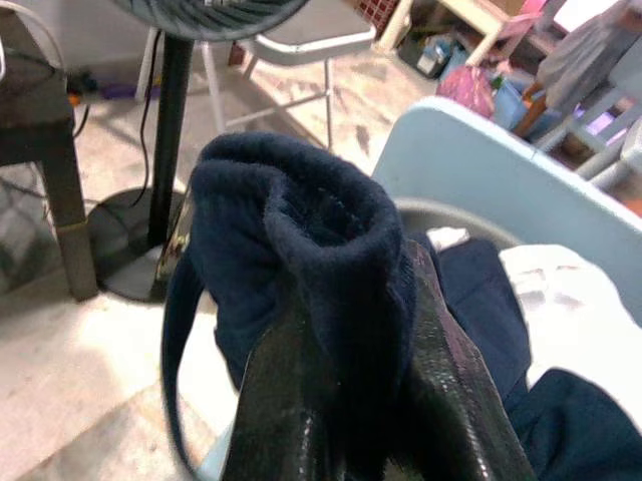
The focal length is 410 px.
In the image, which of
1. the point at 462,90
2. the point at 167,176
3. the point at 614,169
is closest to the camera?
the point at 167,176

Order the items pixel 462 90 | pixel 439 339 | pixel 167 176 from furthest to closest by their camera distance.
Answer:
pixel 462 90 → pixel 167 176 → pixel 439 339

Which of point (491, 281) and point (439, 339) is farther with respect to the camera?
point (491, 281)

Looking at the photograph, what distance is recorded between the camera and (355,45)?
2.995 feet

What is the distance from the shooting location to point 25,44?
1.627 ft

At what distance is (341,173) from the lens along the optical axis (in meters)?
0.068

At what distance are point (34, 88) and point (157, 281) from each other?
450mm

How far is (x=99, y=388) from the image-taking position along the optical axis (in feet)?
2.300

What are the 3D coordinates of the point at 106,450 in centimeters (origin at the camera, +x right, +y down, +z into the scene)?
(-35.1, 34.5, 65.6)

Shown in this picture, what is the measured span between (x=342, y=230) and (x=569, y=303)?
1.127ft

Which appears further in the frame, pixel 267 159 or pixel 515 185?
pixel 515 185

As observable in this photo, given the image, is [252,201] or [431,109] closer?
[252,201]

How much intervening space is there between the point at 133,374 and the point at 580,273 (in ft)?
2.367

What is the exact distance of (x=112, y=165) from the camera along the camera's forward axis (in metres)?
0.934

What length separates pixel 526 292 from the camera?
0.348 meters

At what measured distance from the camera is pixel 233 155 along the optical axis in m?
0.088

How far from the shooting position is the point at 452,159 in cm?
38.5

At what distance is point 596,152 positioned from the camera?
1.450 metres

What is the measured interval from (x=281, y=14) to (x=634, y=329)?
42.2cm

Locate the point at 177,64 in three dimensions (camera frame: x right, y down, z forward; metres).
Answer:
(-0.203, -0.245, 0.564)

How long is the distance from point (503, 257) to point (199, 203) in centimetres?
33.7

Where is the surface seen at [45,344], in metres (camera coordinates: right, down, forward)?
(-0.488, 0.185, 0.709)

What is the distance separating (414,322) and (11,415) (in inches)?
31.58
